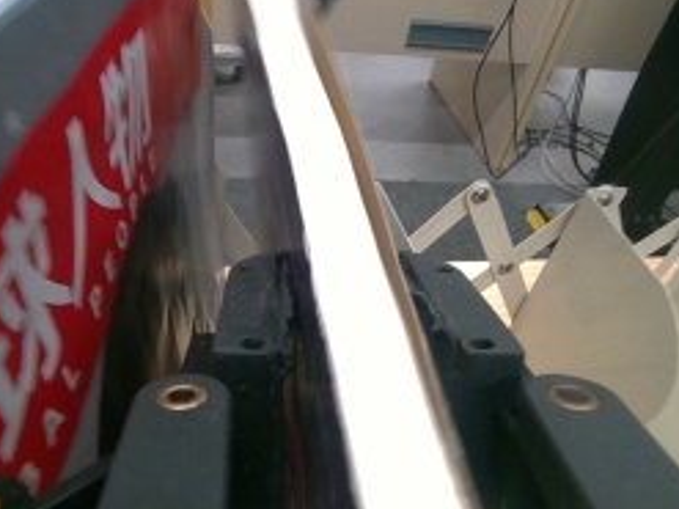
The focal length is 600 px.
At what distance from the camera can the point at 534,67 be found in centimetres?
165.1

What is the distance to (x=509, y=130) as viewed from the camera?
178.4 cm

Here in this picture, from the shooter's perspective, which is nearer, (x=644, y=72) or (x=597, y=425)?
(x=597, y=425)

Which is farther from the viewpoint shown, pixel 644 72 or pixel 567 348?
pixel 644 72

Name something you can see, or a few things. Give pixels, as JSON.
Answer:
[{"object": "thin book", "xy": [320, 215]}]

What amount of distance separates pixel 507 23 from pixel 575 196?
577 mm

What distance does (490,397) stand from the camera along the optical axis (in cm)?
7.8

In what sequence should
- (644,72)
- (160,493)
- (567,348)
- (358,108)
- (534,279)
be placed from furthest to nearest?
(358,108)
(644,72)
(534,279)
(567,348)
(160,493)

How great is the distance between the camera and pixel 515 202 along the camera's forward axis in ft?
5.84

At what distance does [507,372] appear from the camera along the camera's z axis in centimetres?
7.7

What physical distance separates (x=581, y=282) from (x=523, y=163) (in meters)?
1.70

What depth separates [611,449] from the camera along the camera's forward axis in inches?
2.53

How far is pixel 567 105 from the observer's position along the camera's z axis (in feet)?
6.46

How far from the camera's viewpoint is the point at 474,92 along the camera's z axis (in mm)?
1708

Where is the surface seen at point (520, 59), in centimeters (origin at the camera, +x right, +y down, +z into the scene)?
(46.9, -51.1, 162.8)

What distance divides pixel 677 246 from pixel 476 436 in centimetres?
32.0

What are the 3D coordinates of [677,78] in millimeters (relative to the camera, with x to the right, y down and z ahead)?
(735, -385, 1393)

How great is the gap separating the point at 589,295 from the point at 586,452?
0.26 metres
